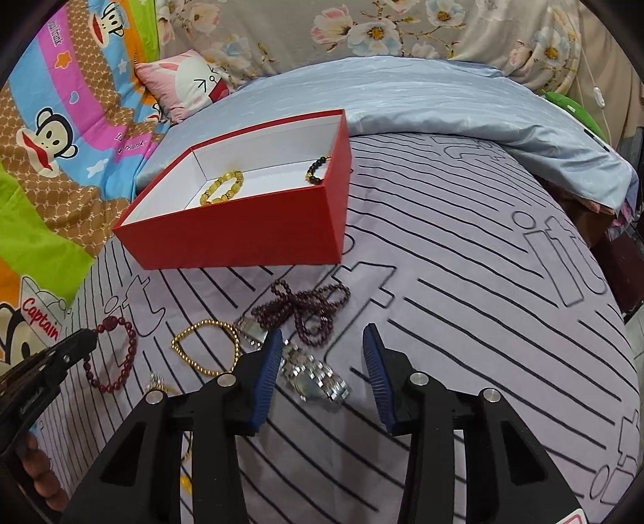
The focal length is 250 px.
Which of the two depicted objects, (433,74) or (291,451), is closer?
(291,451)

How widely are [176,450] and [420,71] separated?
3.303 ft

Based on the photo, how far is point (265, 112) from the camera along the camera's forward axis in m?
0.425

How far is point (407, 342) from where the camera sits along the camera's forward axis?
5.40 inches

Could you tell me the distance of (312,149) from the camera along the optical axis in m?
0.290

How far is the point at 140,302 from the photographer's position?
8.03 inches

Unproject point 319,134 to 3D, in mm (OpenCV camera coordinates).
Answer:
(-5, -167, 274)

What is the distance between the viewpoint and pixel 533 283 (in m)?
0.135

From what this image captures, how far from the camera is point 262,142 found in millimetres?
288

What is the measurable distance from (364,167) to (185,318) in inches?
9.43

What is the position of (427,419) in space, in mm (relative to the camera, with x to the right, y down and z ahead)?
(30, 43, 59)

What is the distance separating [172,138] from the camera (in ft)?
1.697

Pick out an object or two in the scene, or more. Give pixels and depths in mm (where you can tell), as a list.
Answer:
- blue quilt [443, 105]: 322 mm
- gold bead bracelet [207, 351]
- silver watch [314, 377]: 132 mm
- purple bead necklace [306, 306]
- pink pillow [185, 85]: 635 mm

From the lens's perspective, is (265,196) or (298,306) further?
(298,306)

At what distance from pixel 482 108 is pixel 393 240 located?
15.14 inches

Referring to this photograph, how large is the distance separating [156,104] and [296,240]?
3.056 feet

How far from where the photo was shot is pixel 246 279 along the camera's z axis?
0.632ft

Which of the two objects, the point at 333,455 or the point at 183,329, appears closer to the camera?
the point at 333,455
